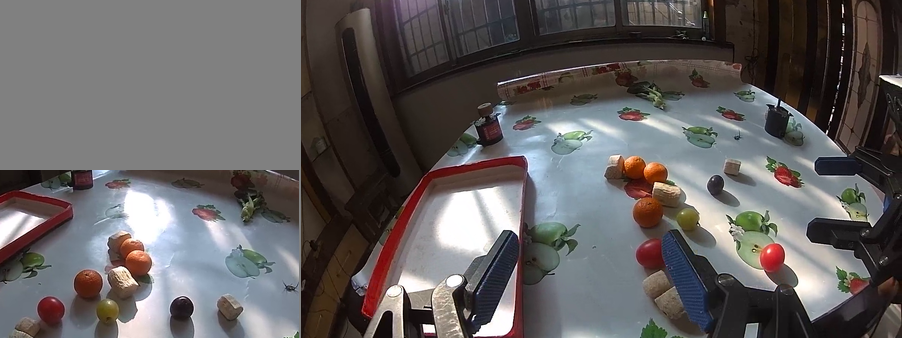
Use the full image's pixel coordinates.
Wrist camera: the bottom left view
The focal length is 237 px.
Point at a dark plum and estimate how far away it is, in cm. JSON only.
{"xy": [182, 307], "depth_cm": 25.7}
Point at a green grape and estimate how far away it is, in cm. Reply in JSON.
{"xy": [107, 310], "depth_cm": 25.6}
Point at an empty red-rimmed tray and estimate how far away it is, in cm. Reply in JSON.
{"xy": [5, 254], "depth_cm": 33.8}
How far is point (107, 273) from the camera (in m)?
0.333
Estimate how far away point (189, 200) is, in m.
0.532
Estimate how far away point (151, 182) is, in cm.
63.1
